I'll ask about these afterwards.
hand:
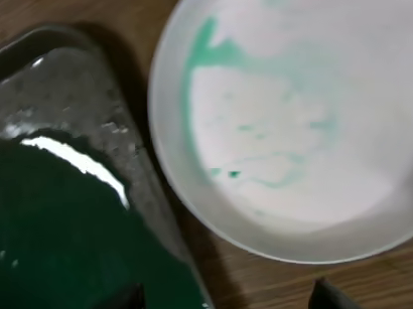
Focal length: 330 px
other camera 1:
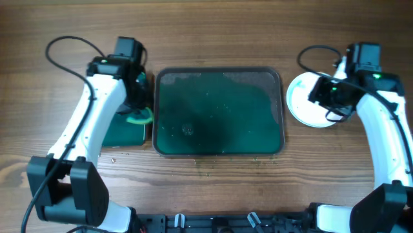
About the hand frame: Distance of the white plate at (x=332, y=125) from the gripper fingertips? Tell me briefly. The white plate at (x=332, y=125) lies roughly 0.141 m from the fingertips.
